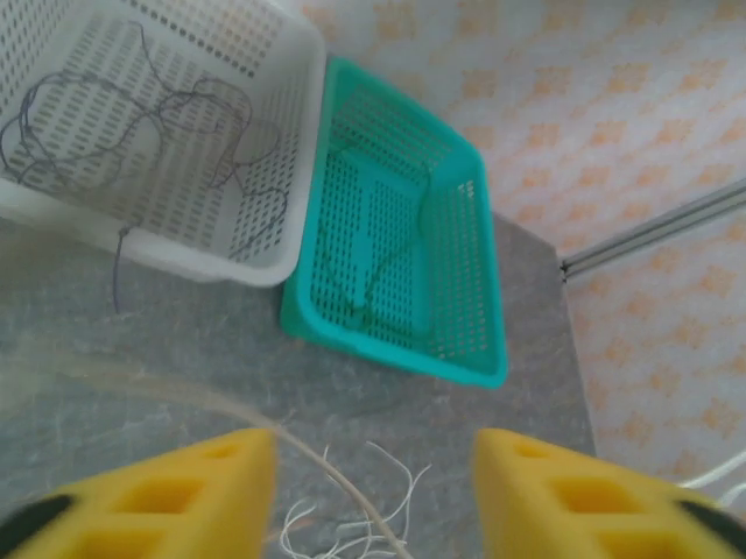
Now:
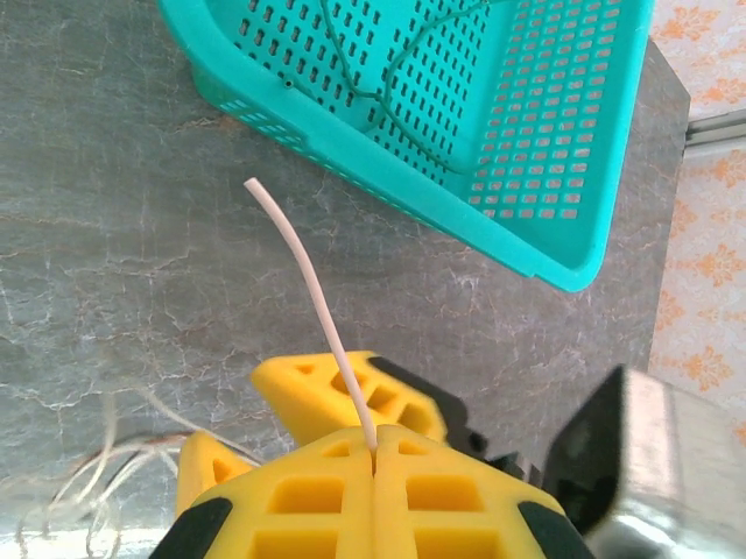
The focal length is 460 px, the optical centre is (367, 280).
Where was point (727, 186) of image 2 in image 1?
[602, 297]
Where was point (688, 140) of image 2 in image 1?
[566, 272]
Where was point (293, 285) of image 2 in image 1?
[345, 422]
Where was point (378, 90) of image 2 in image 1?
[364, 304]
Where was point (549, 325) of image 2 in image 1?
[506, 419]
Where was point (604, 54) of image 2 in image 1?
[476, 260]
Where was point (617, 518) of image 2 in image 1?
moved
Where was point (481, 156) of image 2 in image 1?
[429, 325]
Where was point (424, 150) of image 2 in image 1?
[396, 330]
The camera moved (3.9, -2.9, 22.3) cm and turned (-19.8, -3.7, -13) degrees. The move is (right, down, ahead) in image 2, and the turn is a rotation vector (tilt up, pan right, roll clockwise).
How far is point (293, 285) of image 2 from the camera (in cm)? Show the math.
Same point in image 1: (345, 422)
Lens distortion: small
Corrected for the turn = (345, 422) rotated by (19.8, 3.7, 13) degrees = (363, 255)
Parallax in x = 363 - 293 = 70 px
Pixels from centre = 363 - 367 = -4 px
Depth = (focal length × move right - pixels from centre × move ahead) / parallax = (460 × 3.9 - (-4) × 22.3) / 70 = (1794 - (-89.2)) / 70 = 1883.2 / 70 = 26.9 cm
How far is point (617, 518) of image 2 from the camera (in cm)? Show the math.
Same point in image 1: it moved, so can't triangulate
Depth by eye ≈ 8.5 cm
